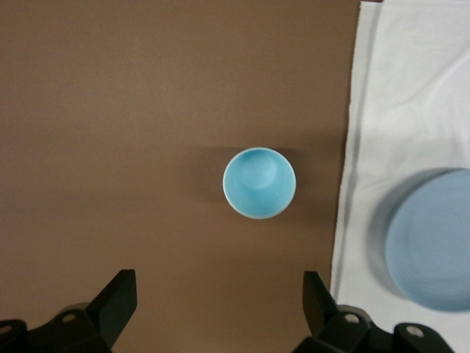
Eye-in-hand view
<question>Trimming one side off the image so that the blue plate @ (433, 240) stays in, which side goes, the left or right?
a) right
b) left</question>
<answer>b)</answer>
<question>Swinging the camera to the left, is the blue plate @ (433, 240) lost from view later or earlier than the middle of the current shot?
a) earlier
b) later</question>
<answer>a)</answer>
